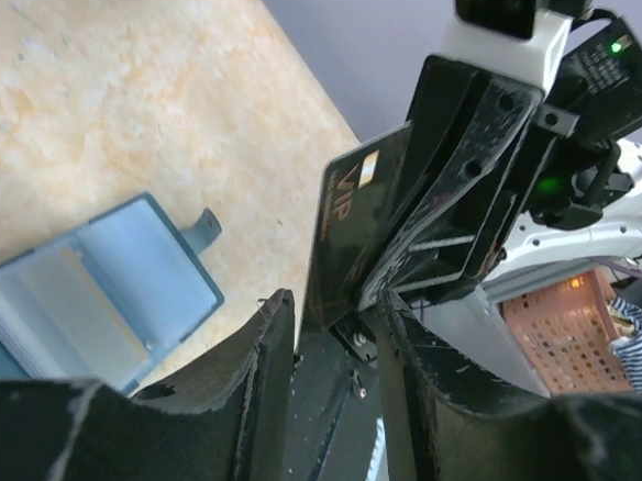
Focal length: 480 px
Prompt: How far away from the viewer does the spot at (x=200, y=193) sit? [cm]
Response: 41.1

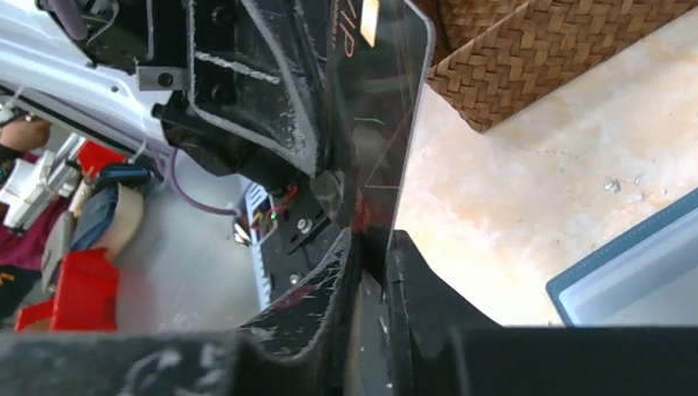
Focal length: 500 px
Prompt: How far away from the viewer does the spot at (x=690, y=17) sit? [cm]
Response: 28.7

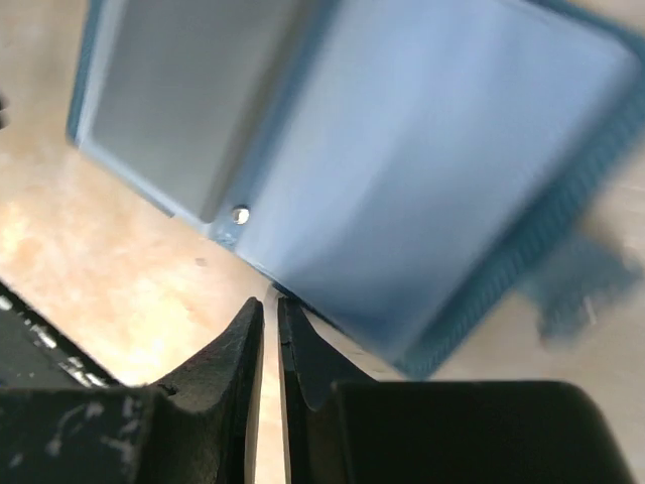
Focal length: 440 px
Prompt: How far away from the viewer does the spot at (x=504, y=227) sit? [cm]
Response: 11.4

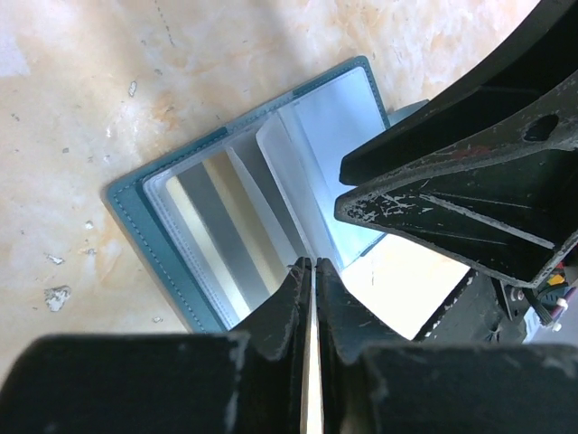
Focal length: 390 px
Prompt: How far away from the viewer does the spot at (x=187, y=213) sit? [cm]
Response: 16.7

